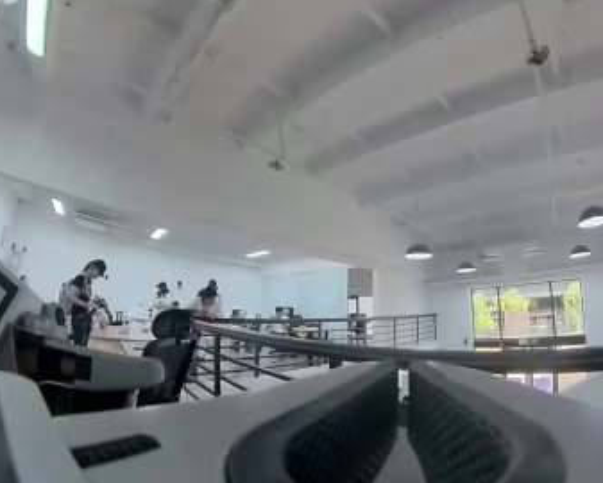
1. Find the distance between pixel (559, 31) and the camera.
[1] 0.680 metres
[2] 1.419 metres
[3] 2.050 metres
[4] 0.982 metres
2
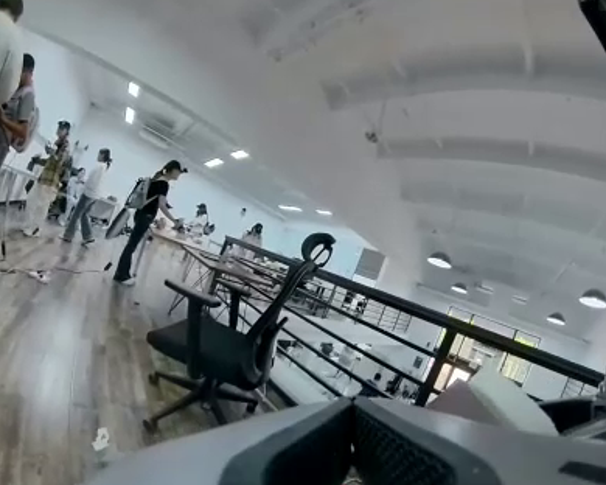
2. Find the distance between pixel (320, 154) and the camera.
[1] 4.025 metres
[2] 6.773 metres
1
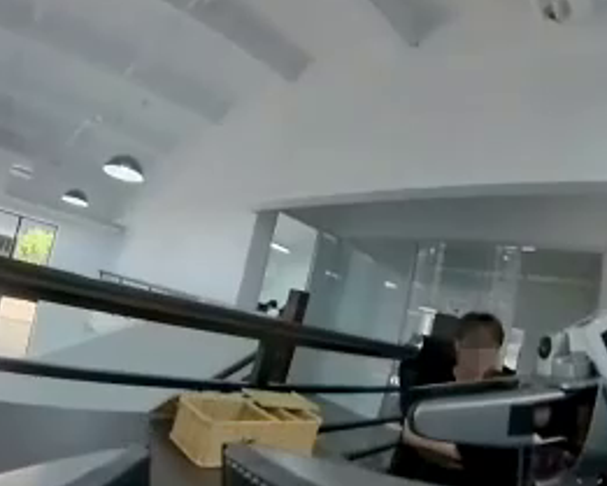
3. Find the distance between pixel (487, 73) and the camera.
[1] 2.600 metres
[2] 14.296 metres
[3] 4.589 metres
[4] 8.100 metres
1
